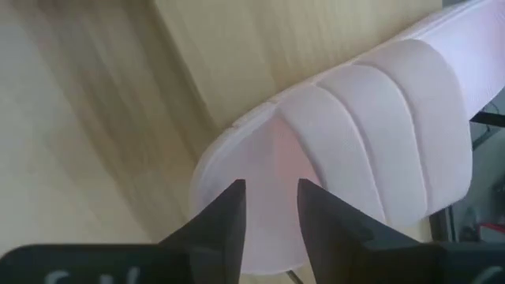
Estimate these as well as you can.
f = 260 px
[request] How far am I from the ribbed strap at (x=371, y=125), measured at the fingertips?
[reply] 46 millimeters
